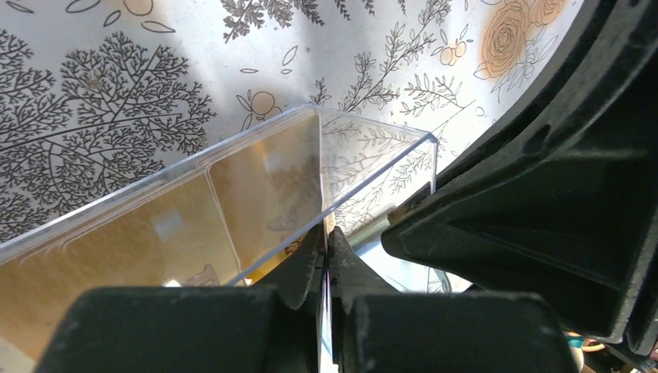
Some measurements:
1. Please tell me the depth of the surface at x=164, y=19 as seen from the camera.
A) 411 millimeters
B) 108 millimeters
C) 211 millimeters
B) 108 millimeters
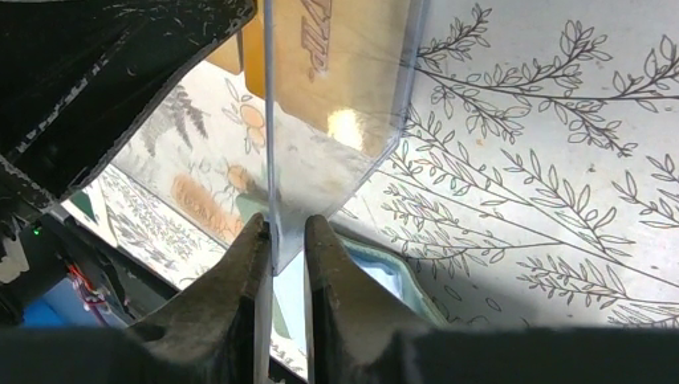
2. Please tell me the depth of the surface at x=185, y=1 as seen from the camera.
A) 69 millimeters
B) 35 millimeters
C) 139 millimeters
C) 139 millimeters
